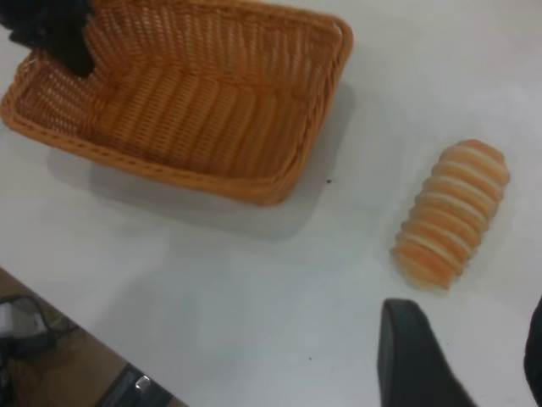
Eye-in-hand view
Prompt: How broad is the bread (cm)? No need to be exact.
Response: 6

Prompt: What is the distance between the bread at pixel (450, 213) and the table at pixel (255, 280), measured point to point (cm)? No need to be exact.
Response: 18

Prompt: Depth of the bread from the viewer (cm)? No need to be exact.
Response: 43

